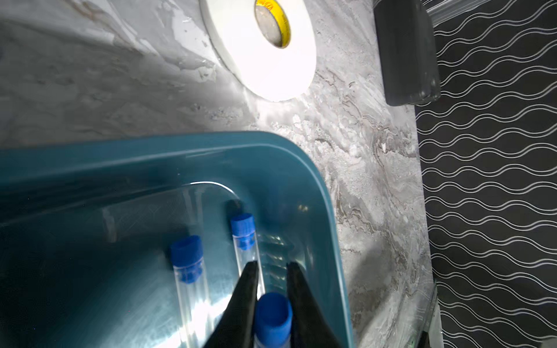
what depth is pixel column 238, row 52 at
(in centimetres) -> 14.0 centimetres
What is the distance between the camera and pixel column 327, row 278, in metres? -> 0.112 metres
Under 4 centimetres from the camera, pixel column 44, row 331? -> no
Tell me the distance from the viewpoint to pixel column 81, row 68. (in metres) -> 0.089 metres
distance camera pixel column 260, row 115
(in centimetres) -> 16.2 centimetres
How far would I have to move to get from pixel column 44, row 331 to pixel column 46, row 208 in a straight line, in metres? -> 0.044 metres
